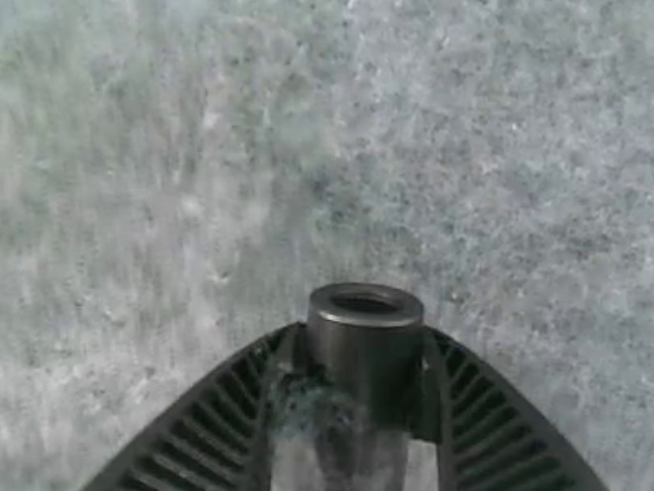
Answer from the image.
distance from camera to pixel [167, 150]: 6.0 in.
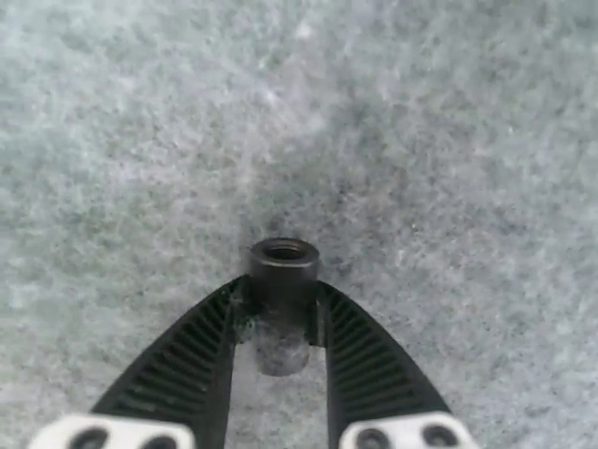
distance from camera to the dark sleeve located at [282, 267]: 4.2 in.
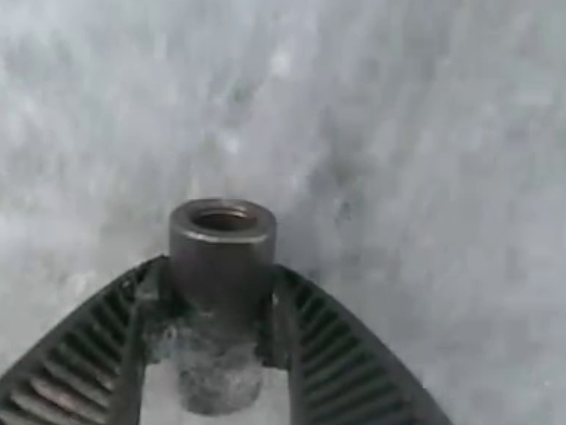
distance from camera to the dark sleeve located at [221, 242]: 4.2 in.
